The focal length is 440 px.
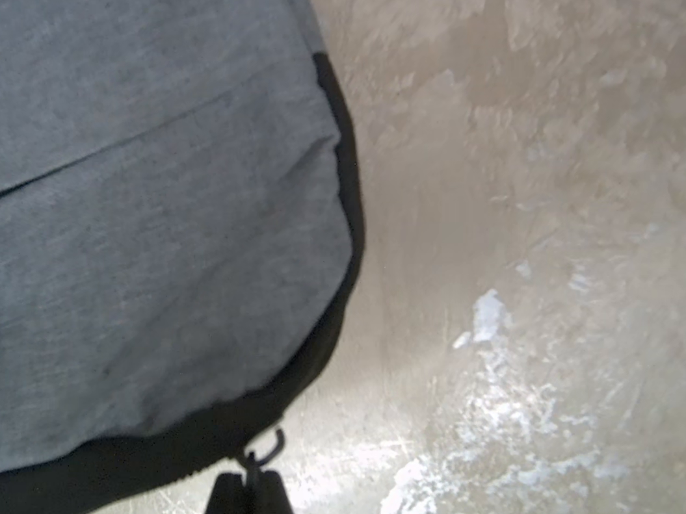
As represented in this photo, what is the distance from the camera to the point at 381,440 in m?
0.17

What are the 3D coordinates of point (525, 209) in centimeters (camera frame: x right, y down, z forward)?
(5.7, -1.5, 16.1)

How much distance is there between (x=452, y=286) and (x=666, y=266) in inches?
2.52

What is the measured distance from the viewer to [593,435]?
168 millimetres

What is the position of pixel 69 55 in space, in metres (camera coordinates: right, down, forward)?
(-0.083, -0.058, 0.119)

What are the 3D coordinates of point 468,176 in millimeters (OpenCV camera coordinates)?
(39, -25, 159)

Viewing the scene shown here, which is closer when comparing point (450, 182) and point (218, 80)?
point (218, 80)

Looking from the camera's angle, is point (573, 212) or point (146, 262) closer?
point (146, 262)

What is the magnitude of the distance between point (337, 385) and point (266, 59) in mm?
107

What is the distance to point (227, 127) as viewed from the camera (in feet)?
0.44

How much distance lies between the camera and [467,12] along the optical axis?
0.15m

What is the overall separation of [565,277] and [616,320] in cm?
2.0

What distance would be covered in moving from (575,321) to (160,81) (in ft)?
0.50

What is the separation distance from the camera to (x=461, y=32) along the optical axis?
0.15m

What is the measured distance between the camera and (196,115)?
131 millimetres

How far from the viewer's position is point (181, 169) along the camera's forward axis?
0.13 metres

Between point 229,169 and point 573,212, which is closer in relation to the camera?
point 229,169

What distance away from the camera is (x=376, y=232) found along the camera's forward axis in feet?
0.52

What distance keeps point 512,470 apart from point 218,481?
0.12 m

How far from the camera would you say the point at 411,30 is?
0.15 meters

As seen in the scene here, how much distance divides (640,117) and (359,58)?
0.09 metres
